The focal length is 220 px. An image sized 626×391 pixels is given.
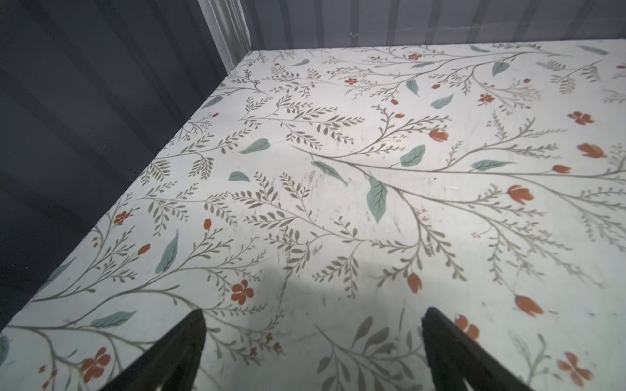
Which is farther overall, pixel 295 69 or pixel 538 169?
pixel 295 69

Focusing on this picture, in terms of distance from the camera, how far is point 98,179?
23.7cm

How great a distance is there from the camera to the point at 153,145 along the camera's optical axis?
0.954 ft

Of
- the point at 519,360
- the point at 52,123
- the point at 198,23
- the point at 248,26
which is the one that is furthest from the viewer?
the point at 248,26

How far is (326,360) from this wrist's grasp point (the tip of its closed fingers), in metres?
0.039

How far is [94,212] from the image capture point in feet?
0.775

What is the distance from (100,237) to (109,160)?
10.3 cm

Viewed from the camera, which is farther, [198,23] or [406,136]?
[198,23]

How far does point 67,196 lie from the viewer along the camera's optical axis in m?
0.215

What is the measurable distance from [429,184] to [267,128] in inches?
6.58

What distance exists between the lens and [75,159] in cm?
21.7

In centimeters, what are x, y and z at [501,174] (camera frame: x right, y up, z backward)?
(14.4, 1.5, -16.8)

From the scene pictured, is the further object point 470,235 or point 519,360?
point 470,235

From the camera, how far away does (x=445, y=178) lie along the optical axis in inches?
6.79

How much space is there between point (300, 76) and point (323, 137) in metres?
0.127

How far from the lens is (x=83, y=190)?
8.88 inches

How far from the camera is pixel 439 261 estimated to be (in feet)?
0.451

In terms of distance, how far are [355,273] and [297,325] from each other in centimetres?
4.5

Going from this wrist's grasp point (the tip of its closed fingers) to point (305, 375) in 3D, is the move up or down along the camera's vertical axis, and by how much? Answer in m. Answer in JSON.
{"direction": "down", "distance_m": 0.037}

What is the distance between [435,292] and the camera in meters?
0.128

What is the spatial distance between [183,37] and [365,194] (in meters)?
0.345

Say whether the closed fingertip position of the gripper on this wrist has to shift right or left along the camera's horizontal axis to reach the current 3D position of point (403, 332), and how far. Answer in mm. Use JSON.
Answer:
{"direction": "right", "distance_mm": 49}

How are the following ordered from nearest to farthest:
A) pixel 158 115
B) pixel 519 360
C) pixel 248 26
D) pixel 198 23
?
pixel 519 360 → pixel 158 115 → pixel 198 23 → pixel 248 26

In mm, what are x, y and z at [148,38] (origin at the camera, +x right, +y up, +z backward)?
(-204, 182, -271)

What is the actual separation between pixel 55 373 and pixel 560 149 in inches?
14.80

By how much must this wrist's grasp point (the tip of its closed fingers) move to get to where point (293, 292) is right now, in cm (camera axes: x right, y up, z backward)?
(-1.2, -0.6, -4.5)

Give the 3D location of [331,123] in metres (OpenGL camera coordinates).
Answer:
(0.019, 0.071, -0.231)
